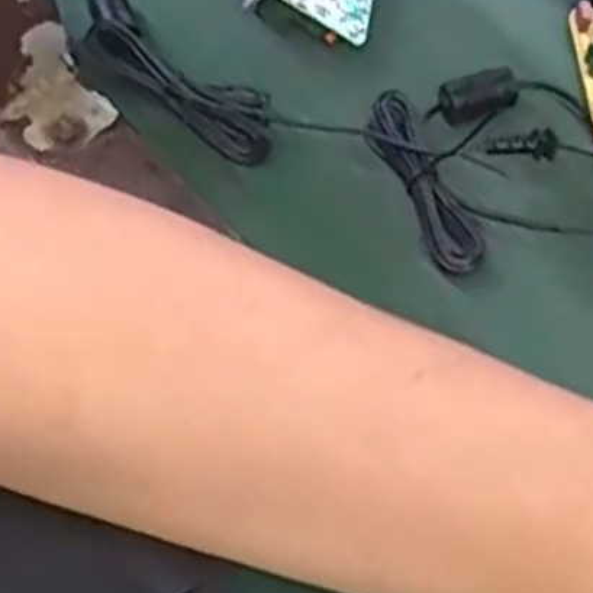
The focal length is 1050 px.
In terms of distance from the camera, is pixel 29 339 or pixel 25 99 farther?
pixel 25 99

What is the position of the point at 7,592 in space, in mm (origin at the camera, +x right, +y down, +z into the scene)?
(-80, 82, 291)

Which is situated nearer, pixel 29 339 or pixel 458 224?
pixel 29 339

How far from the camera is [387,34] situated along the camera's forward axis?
394 millimetres

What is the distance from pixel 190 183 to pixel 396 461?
6.96 inches

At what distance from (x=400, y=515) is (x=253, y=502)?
34 mm

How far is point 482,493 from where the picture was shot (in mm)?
220

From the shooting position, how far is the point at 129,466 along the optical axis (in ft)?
0.80

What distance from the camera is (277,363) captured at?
22.7 cm

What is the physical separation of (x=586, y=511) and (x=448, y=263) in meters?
0.14

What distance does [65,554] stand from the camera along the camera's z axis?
296mm

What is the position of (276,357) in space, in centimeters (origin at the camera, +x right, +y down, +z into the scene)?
(-0.4, 1.3, 22.8)

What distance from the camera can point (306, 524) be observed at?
0.779 ft

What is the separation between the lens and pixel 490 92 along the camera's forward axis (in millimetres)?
378

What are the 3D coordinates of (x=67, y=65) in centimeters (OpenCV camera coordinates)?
(-8.1, -8.2, 38.0)

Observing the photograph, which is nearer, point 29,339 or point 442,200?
point 29,339

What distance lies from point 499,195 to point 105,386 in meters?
0.18

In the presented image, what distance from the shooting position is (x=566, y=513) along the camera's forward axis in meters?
0.22

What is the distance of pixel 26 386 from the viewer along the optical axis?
0.791ft

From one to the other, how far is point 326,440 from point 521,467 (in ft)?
0.14

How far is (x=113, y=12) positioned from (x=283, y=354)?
21.0 cm
